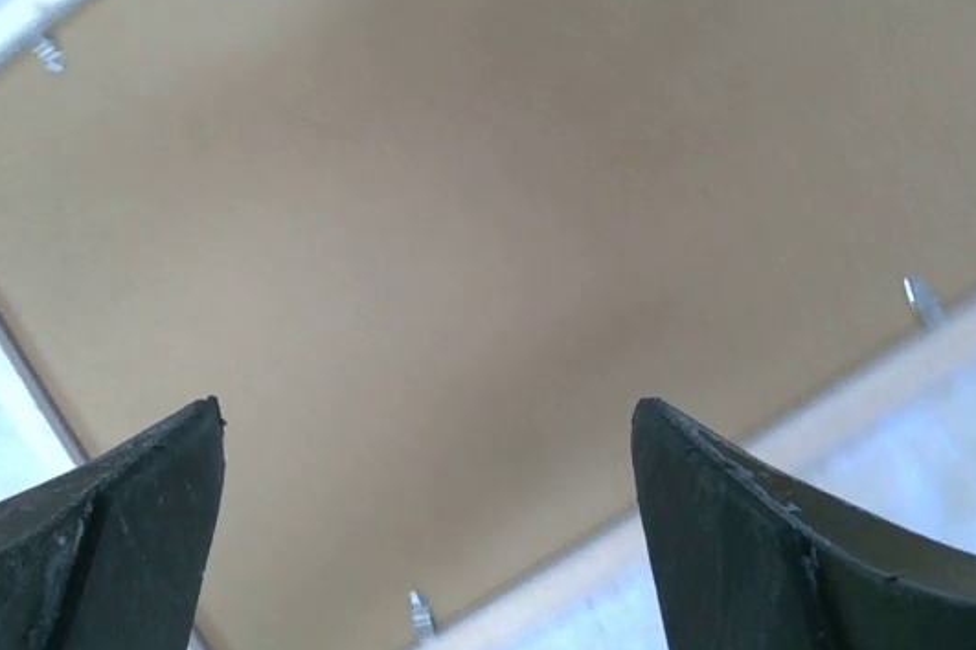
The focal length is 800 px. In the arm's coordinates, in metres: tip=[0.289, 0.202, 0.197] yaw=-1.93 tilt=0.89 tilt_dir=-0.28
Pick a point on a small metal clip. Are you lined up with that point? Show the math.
Small metal clip: pixel (423, 621)
Where the gripper would land if lowered straight down: (478, 364)
Gap right in the image ≈ -0.022 m
Gap up in the image ≈ -0.106 m
Image right, in the arm's axes = (cos(yaw), sin(yaw)) = (cos(-1.93), sin(-1.93)) = (-0.352, -0.936)
Image up, in the arm's axes = (-sin(yaw), cos(yaw)) = (0.936, -0.352)
Move = gap right * image right + gap up * image up = -0.022 * (-0.352, -0.936) + (-0.106) * (0.936, -0.352) = (-0.091, 0.058) m
New position = tip + move = (0.289, 0.202) + (-0.091, 0.058) = (0.198, 0.260) m
Distance to move = sqrt((-0.091)^2 + 0.058^2) = 0.108 m
Lined up (within 0.02 m)? 0.108 >= 0.02, so no
